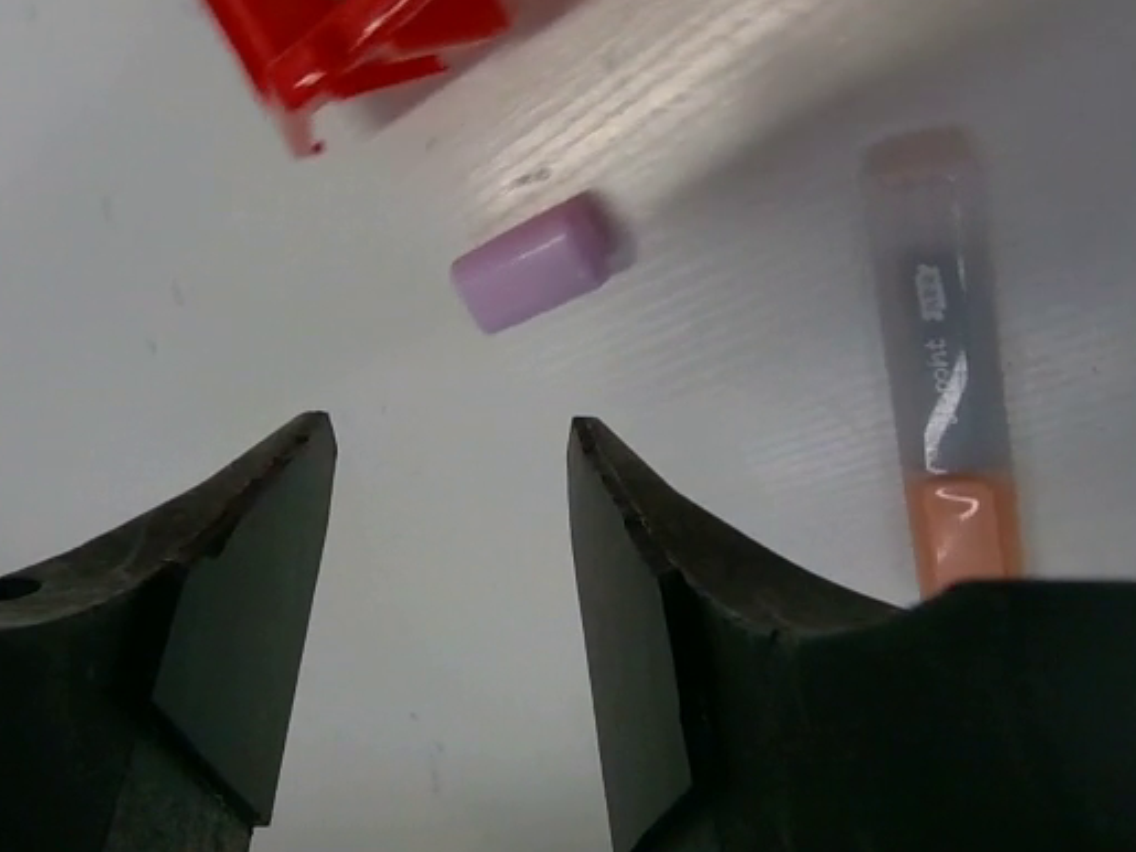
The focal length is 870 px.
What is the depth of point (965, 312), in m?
0.190
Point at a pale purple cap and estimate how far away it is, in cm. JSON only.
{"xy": [552, 259], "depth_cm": 22.2}
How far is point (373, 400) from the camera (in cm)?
28.6
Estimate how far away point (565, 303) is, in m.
0.244
